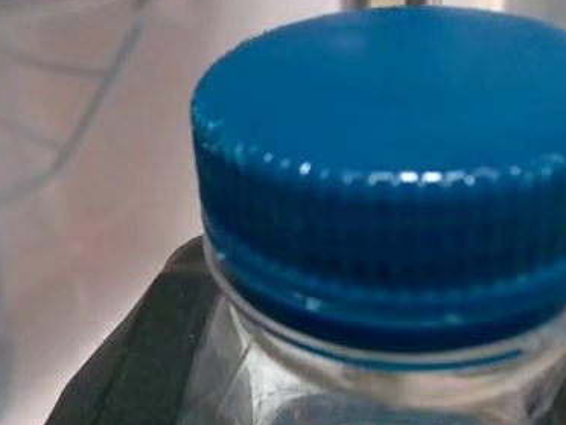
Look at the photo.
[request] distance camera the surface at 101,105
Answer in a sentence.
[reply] The depth is 0.373 metres.
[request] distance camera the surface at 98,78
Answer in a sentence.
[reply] The depth is 0.366 metres.
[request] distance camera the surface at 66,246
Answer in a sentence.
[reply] The depth is 0.409 metres.
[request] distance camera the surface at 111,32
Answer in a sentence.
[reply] The depth is 0.350 metres.
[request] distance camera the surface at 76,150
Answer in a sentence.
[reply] The depth is 0.387 metres.
